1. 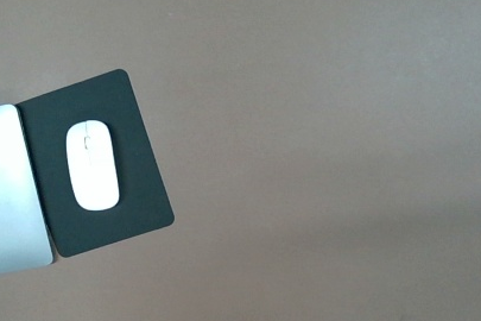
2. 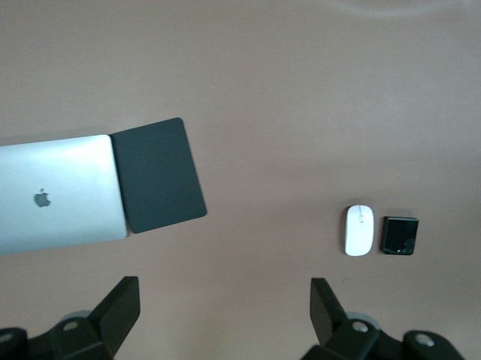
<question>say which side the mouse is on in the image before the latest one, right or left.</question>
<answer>left</answer>
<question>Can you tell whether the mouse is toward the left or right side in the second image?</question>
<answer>right</answer>
